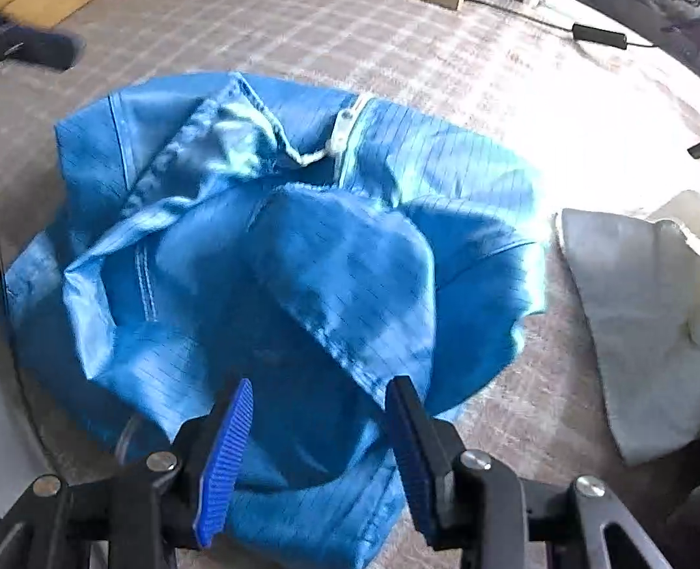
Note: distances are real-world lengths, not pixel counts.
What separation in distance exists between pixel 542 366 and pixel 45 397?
344 millimetres

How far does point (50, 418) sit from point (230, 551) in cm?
15.5

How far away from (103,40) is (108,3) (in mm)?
161

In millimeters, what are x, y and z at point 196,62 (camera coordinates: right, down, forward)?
(-162, -241, 365)

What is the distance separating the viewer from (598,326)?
242 mm

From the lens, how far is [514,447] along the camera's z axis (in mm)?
215

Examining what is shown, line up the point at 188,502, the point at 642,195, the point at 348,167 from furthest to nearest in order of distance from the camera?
the point at 642,195 → the point at 348,167 → the point at 188,502

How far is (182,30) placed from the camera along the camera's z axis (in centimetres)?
39.9

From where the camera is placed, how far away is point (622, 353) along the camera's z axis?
231 mm

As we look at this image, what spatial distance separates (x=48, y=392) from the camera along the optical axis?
21.7 centimetres

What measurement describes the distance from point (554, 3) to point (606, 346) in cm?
50.6

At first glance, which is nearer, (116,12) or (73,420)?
(73,420)

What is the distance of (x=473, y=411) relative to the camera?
22.7cm

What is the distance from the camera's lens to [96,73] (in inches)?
14.62

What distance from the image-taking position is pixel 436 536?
6.4 centimetres

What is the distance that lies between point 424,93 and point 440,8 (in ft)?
0.630

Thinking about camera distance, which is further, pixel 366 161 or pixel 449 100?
pixel 449 100

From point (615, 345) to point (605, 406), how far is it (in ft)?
0.140

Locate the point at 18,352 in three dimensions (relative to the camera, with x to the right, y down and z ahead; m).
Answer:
(-0.248, 0.054, 0.223)

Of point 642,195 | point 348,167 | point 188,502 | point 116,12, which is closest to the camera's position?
point 188,502

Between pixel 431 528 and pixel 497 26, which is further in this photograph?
pixel 497 26

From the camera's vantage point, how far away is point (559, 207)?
291mm

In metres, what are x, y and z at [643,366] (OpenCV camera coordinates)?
(0.208, 0.058, 0.223)
